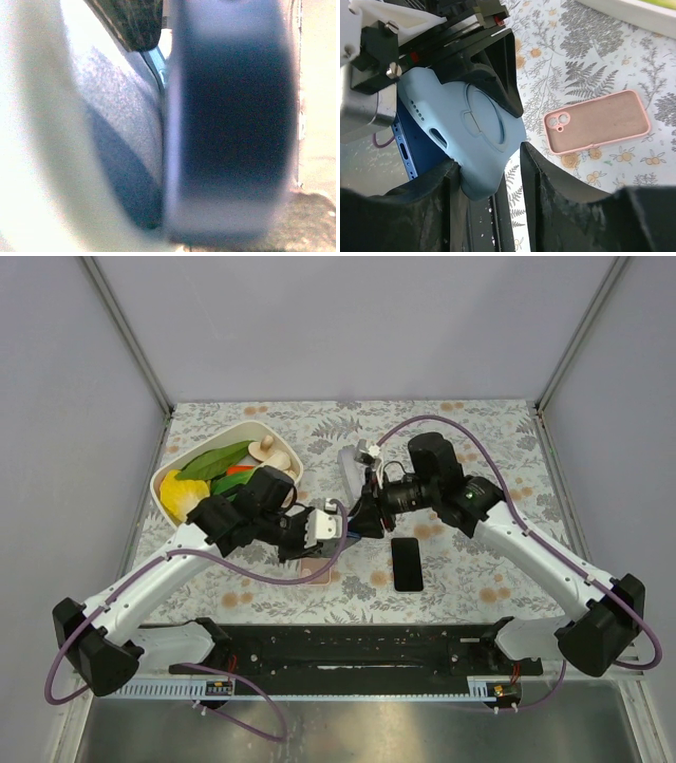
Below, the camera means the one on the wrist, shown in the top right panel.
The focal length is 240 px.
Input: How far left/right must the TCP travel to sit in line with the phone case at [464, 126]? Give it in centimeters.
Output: My estimate is 1.6cm left.
